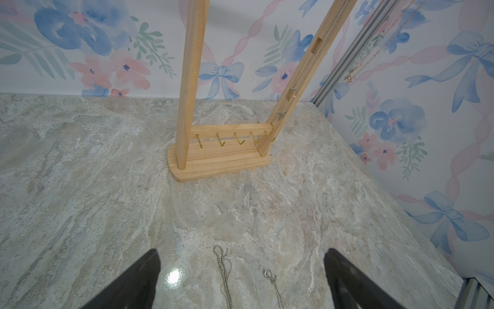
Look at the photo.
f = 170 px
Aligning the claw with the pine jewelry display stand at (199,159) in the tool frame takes 9.6 cm to the left and 8.8 cm down.
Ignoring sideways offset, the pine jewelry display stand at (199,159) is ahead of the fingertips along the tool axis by 27.5 cm.
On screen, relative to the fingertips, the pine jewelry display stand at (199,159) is higher.
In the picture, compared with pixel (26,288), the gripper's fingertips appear higher.
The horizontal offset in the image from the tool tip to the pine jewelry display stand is 9.6 cm to the left.
